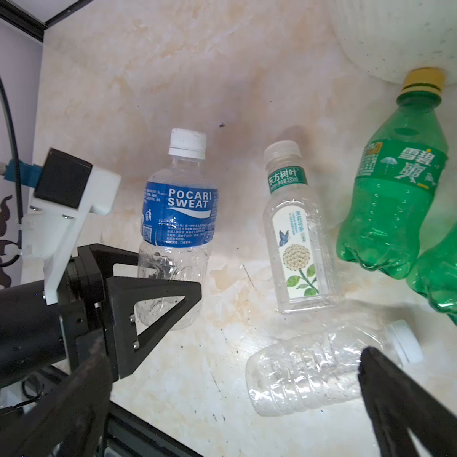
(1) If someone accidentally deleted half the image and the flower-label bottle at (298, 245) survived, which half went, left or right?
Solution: left
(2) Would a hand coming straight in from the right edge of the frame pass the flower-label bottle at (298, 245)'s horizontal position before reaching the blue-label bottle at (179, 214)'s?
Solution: yes
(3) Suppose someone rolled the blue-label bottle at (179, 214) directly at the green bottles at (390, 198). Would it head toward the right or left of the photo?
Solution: right
